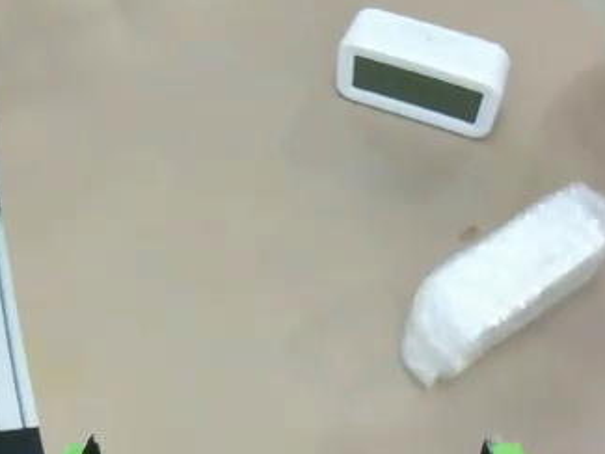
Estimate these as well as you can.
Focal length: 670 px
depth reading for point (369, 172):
54.8 centimeters
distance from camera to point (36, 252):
52.2 centimeters
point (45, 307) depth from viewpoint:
49.9 centimeters
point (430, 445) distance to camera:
44.5 centimeters
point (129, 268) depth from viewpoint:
51.3 centimeters
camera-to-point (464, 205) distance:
53.2 centimeters
